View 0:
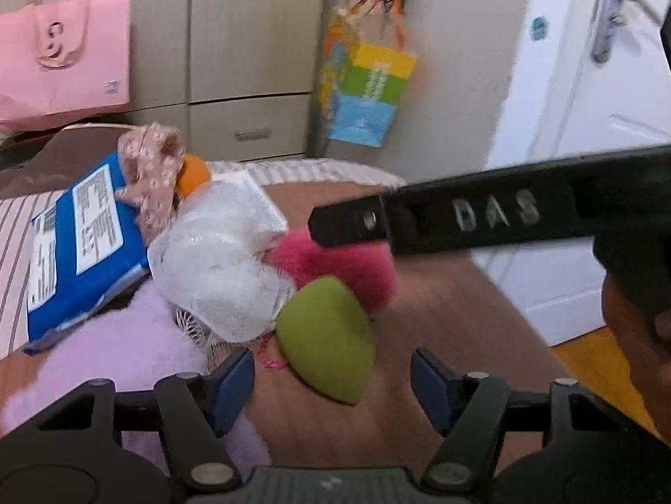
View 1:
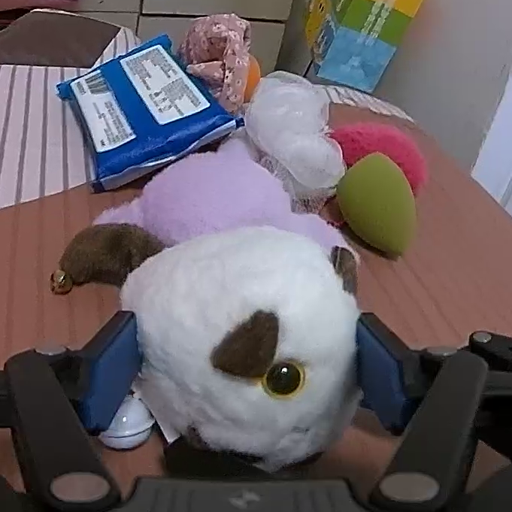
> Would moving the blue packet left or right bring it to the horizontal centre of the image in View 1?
right
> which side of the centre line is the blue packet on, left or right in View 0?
left
